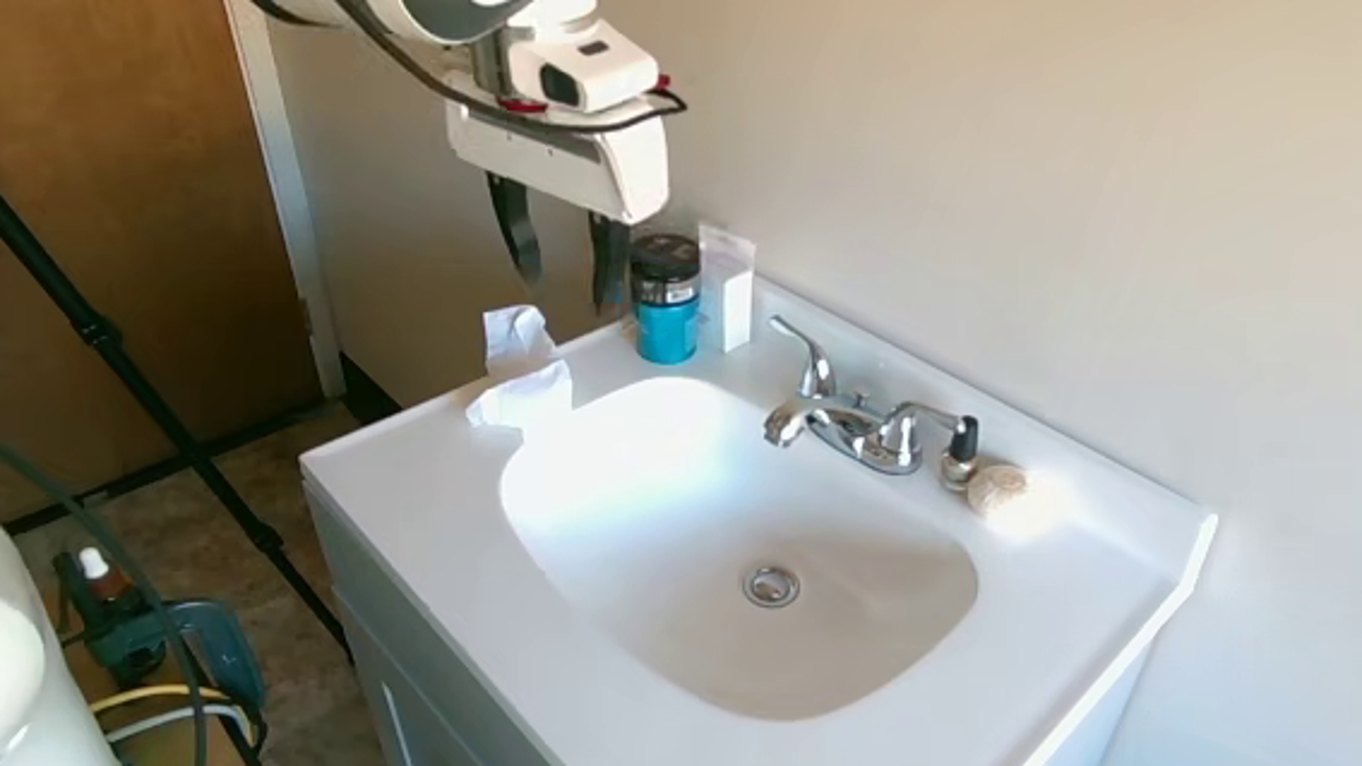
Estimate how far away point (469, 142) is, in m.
0.72
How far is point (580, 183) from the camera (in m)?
0.65
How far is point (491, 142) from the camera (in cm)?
69.9
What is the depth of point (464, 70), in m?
0.68
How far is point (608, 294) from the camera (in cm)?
71.7
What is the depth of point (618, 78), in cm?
59.8
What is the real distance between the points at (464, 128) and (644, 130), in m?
0.17
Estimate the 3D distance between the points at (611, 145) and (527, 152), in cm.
9.9
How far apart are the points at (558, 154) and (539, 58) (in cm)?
7.4
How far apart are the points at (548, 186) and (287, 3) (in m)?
0.20
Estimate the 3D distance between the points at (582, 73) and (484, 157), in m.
0.15
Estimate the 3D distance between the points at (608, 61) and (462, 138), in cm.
17.0
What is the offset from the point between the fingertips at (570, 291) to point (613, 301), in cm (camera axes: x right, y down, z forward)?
3.8, 1.0, -2.9
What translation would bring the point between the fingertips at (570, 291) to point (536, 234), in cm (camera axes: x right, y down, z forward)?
-2.8, -4.6, 0.4
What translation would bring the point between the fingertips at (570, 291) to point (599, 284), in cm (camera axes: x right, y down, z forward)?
3.0, -0.1, -4.9
